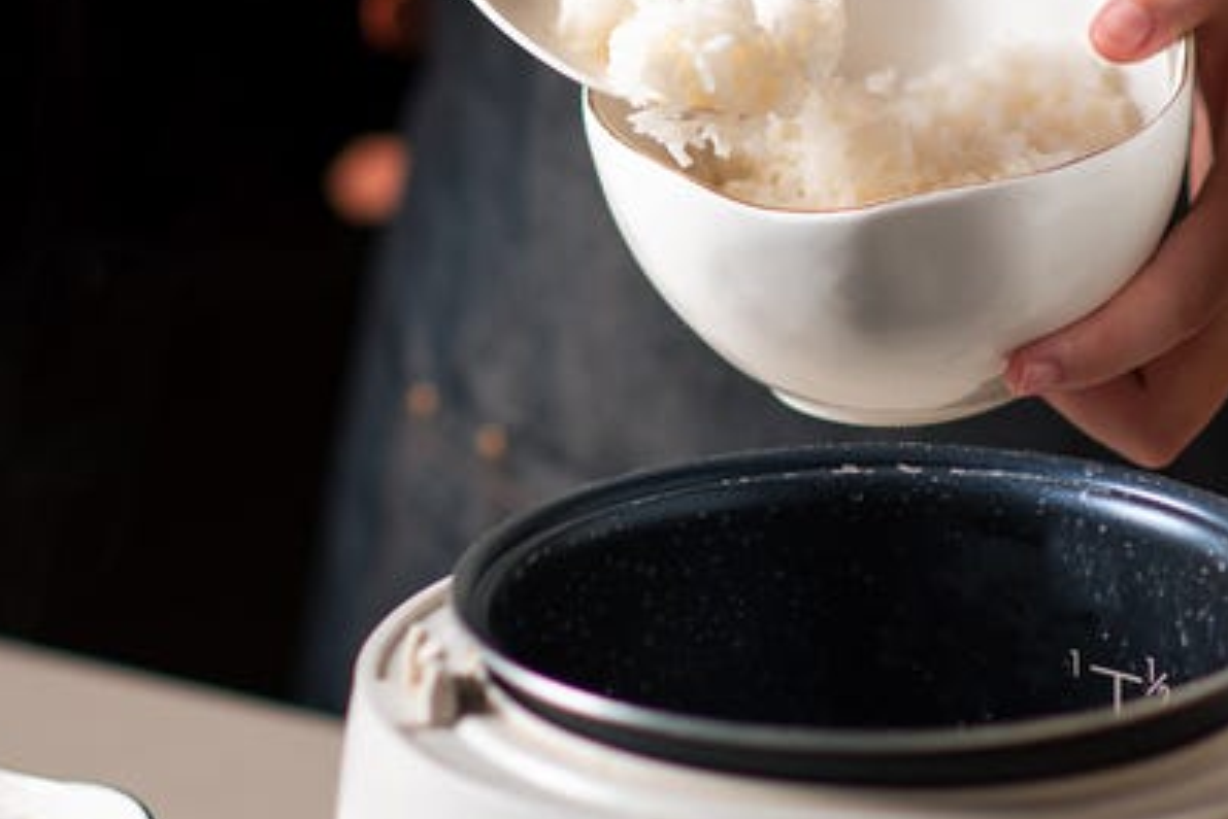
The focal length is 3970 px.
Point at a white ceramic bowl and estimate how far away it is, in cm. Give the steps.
Pixel: (914, 251)
Endpoints: (691, 326), (1186, 60)
Size in the image = sqrt((1186 - 691)^2 + (326 - 60)^2) = 562 px
Real size ≈ 12.5 cm
Distance = focal length * real size / size in the image = 3970 * 12.5 / 562 = 88.3 cm
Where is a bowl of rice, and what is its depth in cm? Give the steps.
Pixel: (870, 152)
Endpoints: (586, 35), (1155, 245)
Size in the image = sqrt((1155 - 586)^2 + (245 - 35)^2) = 607 px
Real size ≈ 13.9 cm
Distance = focal length * real size / size in the image = 3970 * 13.9 / 607 = 90.9 cm
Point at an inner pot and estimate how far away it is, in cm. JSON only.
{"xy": [886, 610], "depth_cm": 88.9}
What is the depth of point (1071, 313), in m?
0.90
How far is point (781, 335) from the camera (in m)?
0.88
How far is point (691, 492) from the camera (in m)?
0.87
